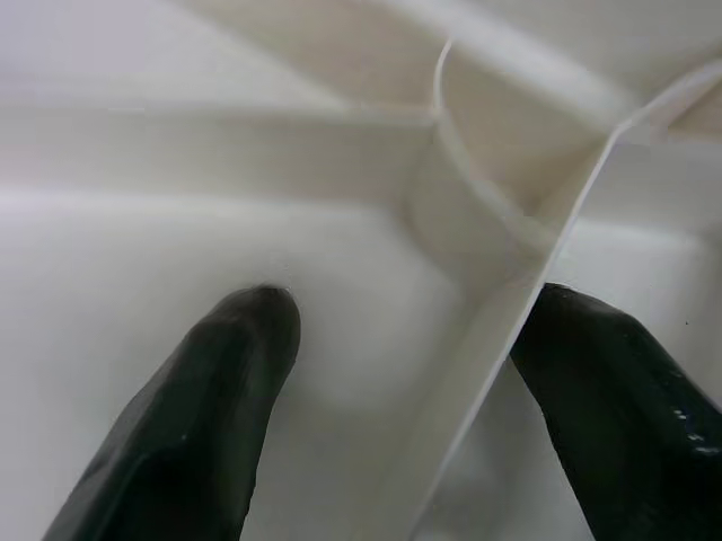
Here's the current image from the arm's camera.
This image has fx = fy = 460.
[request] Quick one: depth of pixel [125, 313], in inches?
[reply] Around 4.1 in.
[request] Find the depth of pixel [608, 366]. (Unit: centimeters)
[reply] 6.5 cm from the camera.
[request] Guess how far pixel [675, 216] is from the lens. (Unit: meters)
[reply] About 0.105 m from the camera.
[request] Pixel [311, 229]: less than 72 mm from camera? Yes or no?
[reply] No
